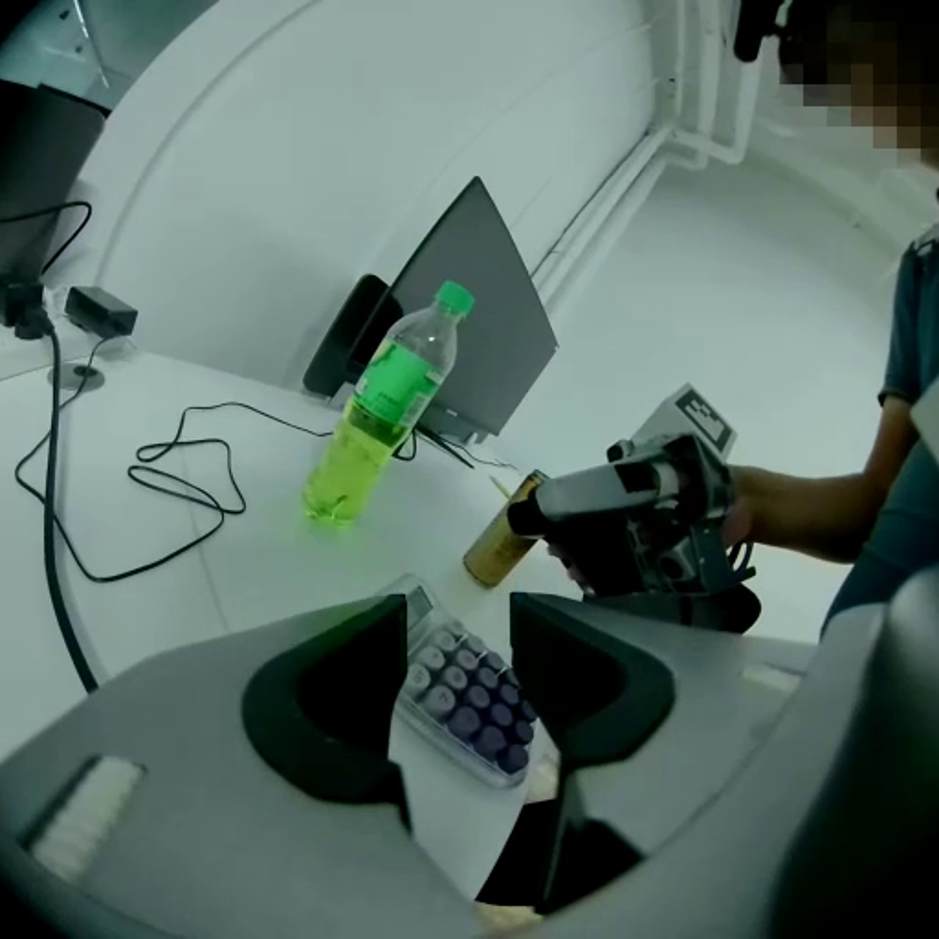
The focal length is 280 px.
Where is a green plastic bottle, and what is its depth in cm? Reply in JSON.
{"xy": [415, 356], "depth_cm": 19.8}
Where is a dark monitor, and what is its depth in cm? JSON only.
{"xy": [508, 347], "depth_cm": 65.4}
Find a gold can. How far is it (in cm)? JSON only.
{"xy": [499, 549], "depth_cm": 30.0}
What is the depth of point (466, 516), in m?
0.470
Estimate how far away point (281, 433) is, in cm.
32.0
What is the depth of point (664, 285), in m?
0.966
